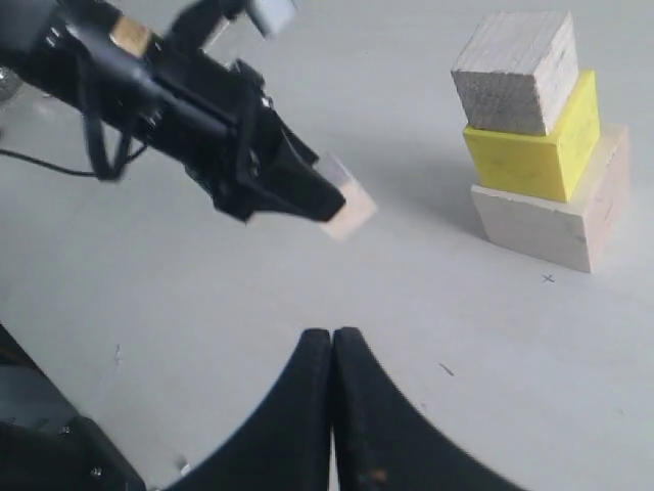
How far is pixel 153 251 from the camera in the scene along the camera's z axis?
65.4 centimetres

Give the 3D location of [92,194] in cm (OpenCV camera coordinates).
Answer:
(-36.9, -4.8, 80.4)

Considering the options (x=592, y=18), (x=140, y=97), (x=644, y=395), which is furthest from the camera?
(x=592, y=18)

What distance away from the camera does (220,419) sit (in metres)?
0.469

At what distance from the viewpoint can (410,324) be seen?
431 mm

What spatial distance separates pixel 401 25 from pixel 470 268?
38.4cm

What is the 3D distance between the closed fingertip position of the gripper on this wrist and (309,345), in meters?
0.018

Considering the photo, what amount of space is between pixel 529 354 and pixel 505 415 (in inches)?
1.90

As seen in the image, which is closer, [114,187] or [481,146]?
[481,146]

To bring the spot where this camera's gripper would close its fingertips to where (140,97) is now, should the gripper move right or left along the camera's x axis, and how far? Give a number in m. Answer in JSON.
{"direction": "left", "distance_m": 0.106}

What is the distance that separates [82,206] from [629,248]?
0.744 meters

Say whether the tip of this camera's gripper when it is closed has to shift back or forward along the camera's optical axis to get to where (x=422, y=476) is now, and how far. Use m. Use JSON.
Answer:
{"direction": "back", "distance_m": 0.057}

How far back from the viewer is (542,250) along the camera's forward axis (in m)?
0.395

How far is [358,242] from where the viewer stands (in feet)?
1.656

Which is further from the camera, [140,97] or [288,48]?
[288,48]

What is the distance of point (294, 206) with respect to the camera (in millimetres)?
326

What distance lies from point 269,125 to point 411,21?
43.0 centimetres

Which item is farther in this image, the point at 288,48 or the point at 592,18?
the point at 288,48

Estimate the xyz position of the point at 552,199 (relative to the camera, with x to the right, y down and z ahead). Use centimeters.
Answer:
(15.3, -1.7, 34.2)

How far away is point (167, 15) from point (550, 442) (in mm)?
1053

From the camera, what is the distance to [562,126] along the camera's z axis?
30.1 cm

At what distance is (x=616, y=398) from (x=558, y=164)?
6.34 inches

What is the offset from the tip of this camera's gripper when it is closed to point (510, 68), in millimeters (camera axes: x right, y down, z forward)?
(99, -119, 156)

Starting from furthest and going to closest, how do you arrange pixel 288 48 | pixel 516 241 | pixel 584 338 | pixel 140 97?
pixel 288 48
pixel 516 241
pixel 584 338
pixel 140 97

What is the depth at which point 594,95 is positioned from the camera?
325 millimetres

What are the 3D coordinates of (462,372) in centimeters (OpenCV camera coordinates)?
(10.5, 11.3, 39.0)

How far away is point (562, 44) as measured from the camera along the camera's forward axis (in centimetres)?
28.6
